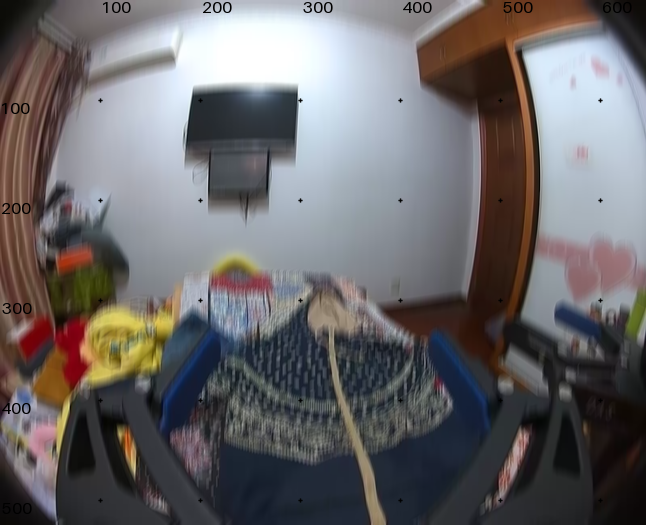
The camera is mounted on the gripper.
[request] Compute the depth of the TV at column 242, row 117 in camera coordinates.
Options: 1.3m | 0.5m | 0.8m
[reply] 1.3m
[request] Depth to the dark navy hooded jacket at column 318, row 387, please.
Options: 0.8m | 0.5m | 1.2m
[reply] 0.5m
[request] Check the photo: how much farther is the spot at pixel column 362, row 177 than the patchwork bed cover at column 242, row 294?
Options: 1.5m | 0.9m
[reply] 0.9m
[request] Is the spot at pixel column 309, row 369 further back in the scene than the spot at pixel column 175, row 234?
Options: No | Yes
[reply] No
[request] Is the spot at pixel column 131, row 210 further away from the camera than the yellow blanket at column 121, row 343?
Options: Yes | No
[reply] Yes
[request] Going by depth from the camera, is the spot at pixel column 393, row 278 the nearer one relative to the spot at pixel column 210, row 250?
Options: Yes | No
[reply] No
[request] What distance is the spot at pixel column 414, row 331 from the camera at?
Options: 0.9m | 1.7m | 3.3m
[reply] 1.7m
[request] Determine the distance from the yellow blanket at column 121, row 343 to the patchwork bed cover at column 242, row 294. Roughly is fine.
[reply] 0.5m.
